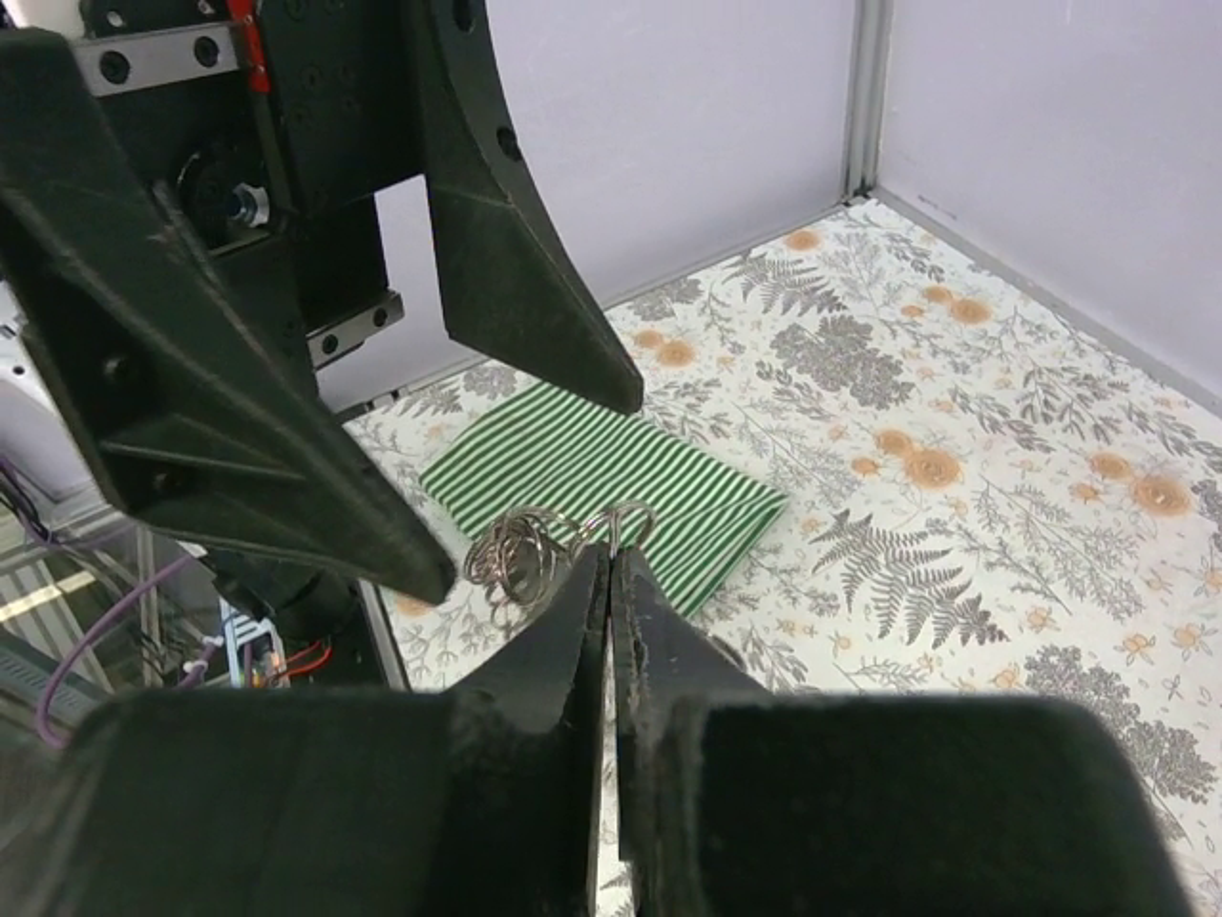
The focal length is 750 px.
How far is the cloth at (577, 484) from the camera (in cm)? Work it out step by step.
Real span ≈ 28.3 cm
Edge pixels: (457, 441), (749, 547)
Apparent span = √((749 − 457)² + (547 − 441)²) = 311 px
Depth = focal length × real span / apparent span = 750 × 28.3 / 311 = 68.2 cm
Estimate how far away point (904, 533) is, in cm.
60.2
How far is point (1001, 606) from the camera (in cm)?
55.1
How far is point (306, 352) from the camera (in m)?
0.198
